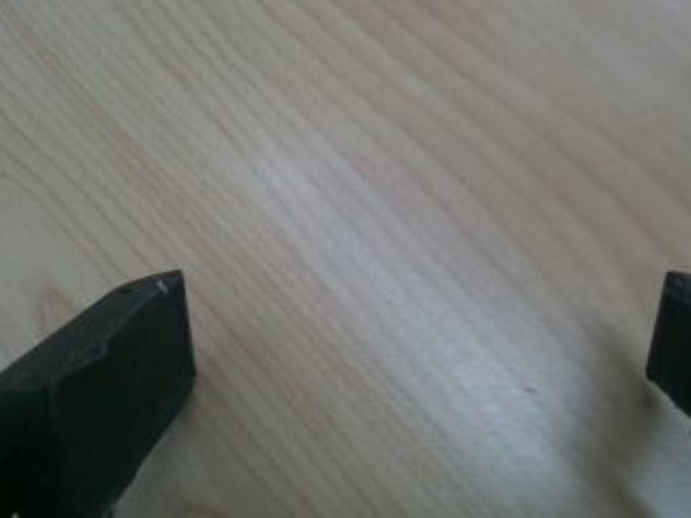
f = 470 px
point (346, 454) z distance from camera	9.2 centimeters.
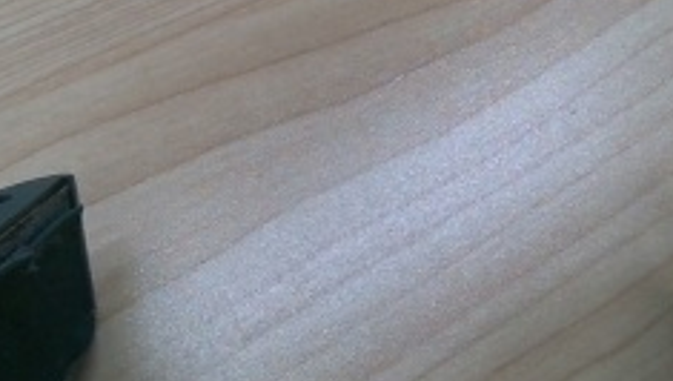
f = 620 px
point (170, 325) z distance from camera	11.4 centimeters.
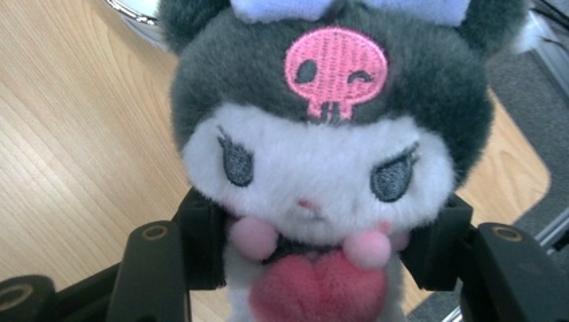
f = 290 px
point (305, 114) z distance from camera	5.8 centimeters.
